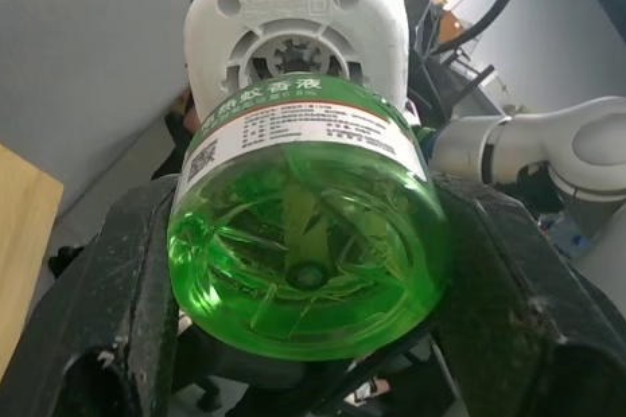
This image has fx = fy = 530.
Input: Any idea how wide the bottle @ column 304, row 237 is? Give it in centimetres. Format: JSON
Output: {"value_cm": 4.0}
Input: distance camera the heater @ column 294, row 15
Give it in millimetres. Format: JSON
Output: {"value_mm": 112}
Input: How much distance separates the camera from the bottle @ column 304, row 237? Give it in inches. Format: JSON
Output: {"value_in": 3.1}
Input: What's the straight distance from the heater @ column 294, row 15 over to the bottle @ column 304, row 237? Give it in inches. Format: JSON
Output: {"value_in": 2.1}
